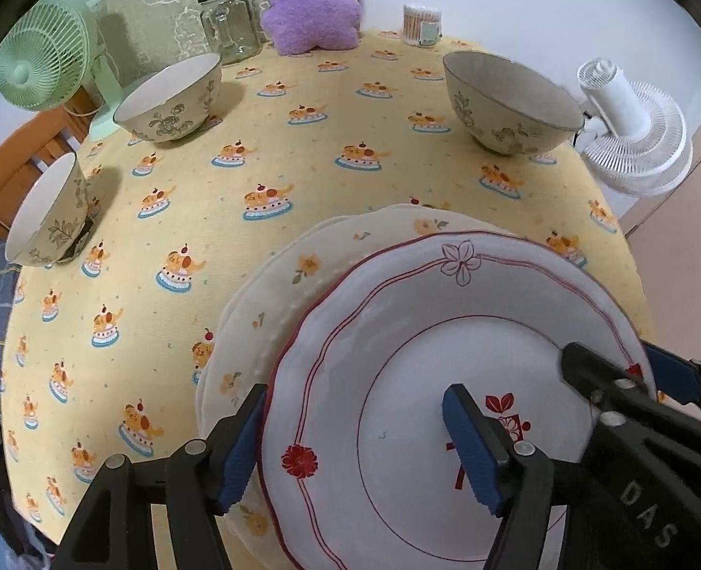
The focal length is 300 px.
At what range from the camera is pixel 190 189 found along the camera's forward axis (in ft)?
0.718

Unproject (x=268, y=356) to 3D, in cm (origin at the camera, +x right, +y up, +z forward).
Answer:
(-3.6, -3.0, 12.2)

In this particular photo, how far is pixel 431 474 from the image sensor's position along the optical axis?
10.0cm

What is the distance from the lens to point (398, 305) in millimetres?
118

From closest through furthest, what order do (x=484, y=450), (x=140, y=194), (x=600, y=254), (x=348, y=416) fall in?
(x=484, y=450) → (x=348, y=416) → (x=600, y=254) → (x=140, y=194)

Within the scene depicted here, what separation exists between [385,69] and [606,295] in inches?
13.04

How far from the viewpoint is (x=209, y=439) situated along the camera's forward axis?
0.242 ft

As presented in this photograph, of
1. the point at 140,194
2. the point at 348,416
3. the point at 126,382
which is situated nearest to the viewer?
the point at 348,416

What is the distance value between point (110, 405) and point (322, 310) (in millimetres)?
183

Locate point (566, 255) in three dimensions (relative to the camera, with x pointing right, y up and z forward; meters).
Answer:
(0.162, 0.026, 0.181)

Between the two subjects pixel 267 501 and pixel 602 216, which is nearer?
pixel 267 501

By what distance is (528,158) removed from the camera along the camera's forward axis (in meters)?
0.224

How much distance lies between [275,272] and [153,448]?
141mm

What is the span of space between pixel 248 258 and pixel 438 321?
0.126 meters

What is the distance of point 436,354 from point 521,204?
157 mm

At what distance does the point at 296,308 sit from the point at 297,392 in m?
0.042

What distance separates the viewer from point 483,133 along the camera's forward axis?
0.192 metres

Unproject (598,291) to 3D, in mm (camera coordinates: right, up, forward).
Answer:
(119, 0, 106)

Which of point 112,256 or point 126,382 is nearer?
point 126,382

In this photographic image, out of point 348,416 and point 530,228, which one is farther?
point 530,228

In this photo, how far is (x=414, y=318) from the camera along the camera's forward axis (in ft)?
0.400

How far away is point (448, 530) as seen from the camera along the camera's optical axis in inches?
3.41

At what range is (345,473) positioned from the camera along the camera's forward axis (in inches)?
3.72
